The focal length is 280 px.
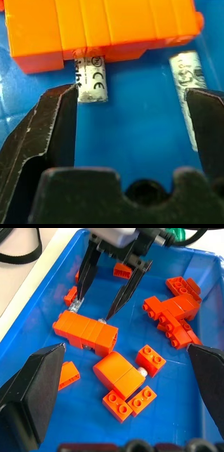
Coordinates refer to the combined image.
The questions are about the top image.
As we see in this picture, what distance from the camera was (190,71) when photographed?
124 mm

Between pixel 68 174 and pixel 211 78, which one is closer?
pixel 68 174

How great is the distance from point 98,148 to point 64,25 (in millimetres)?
55

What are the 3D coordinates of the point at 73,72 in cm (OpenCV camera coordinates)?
(-1.8, -1.8, 12.7)

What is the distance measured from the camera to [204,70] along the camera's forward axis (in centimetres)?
13.6

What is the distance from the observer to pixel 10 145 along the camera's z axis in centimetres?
6.9

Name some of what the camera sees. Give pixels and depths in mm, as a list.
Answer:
- battery (91,79): 116 mm
- long orange block (100,15): 102 mm

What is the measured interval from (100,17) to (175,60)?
0.044 metres

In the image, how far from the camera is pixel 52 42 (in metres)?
0.097

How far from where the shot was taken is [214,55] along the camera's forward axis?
0.136 meters

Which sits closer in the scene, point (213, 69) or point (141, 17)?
point (141, 17)

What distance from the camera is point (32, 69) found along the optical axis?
0.117 meters

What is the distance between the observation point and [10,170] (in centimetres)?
6.3

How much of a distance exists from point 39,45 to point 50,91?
2.1 cm

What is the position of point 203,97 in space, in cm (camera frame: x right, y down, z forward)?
(3.4, -0.5, 10.2)

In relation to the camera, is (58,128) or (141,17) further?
(141,17)

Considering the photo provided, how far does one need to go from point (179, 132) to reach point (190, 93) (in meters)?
0.022

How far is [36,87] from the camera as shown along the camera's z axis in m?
0.123
